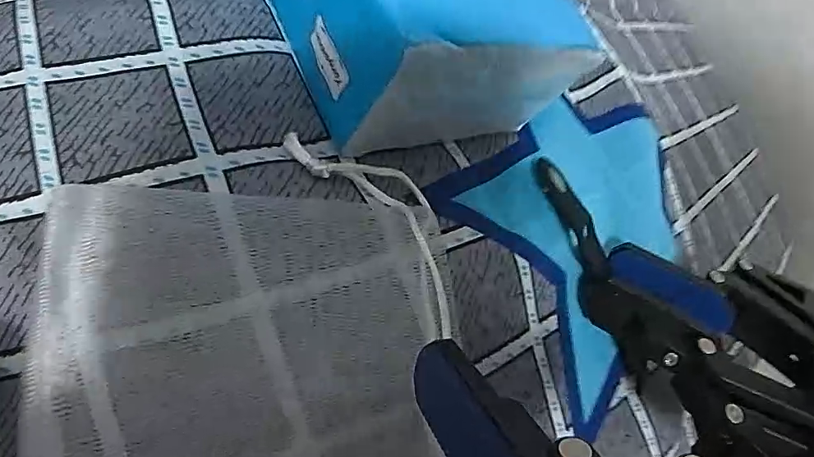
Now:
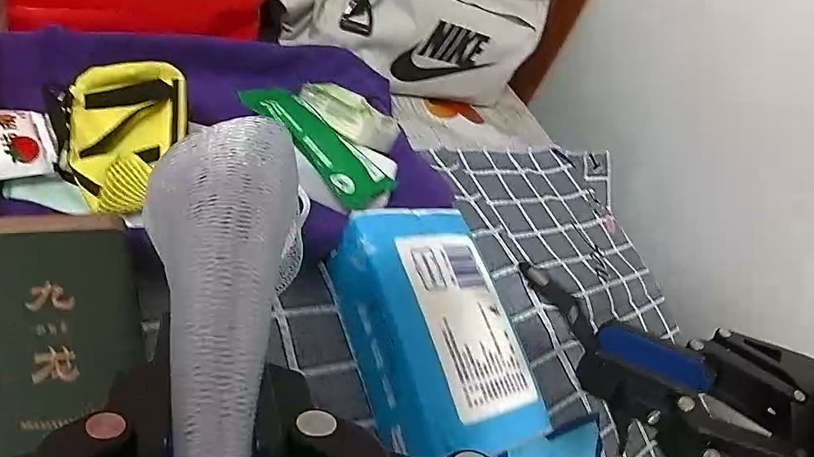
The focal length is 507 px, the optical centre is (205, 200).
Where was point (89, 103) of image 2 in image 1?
out of view
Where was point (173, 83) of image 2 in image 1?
out of view
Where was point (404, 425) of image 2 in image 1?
[324, 5]
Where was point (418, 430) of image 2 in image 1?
out of view
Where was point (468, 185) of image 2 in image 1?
out of view
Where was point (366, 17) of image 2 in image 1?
out of view
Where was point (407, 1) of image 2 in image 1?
out of view
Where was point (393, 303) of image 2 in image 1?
out of view
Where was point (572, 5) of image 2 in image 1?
out of view
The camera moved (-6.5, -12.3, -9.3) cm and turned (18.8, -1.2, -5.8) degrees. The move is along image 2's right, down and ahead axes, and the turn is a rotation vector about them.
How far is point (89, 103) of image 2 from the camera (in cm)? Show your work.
Same point in image 1: out of view, so can't triangulate
Estimated depth ≈ 31.9 cm
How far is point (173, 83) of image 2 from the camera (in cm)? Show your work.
Same point in image 1: out of view, so can't triangulate
Estimated depth ≈ 32.5 cm
